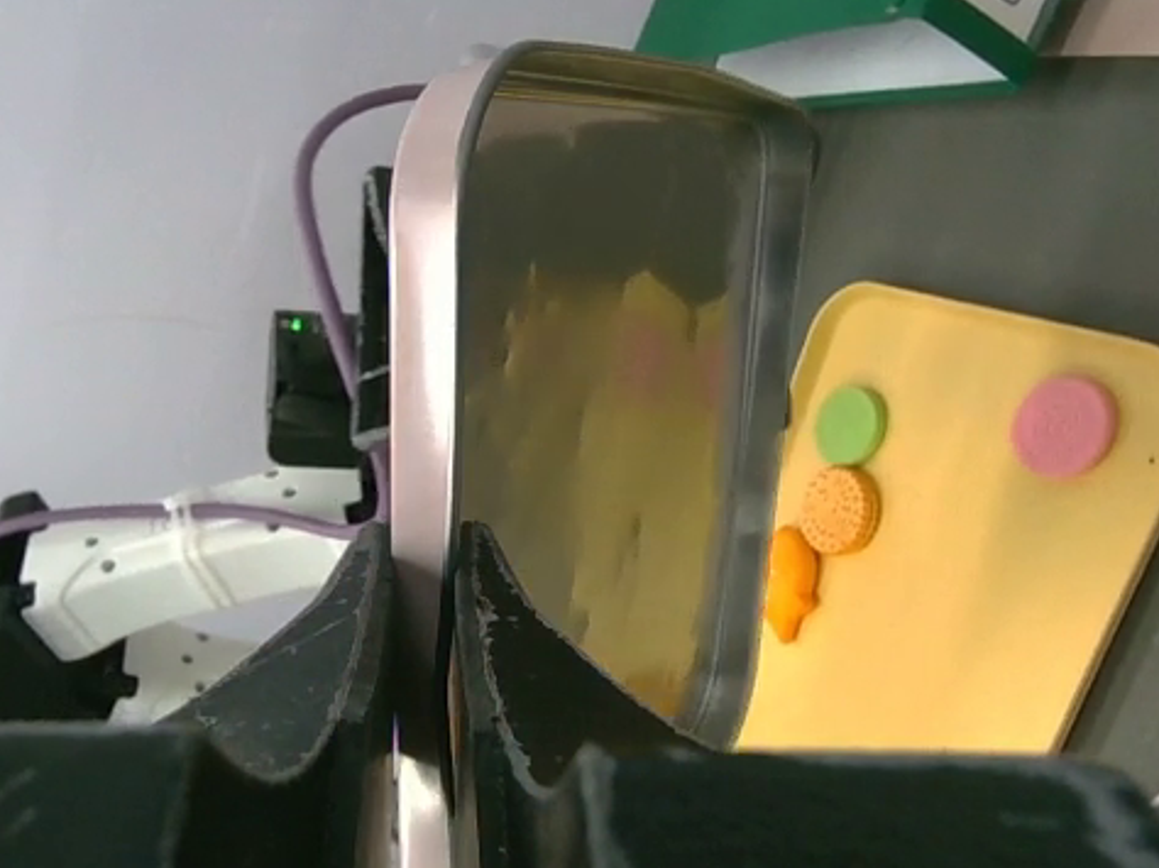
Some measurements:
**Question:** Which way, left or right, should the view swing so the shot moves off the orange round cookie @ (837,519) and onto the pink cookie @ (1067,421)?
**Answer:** right

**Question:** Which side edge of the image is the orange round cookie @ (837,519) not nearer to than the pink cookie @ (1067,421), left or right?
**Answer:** right

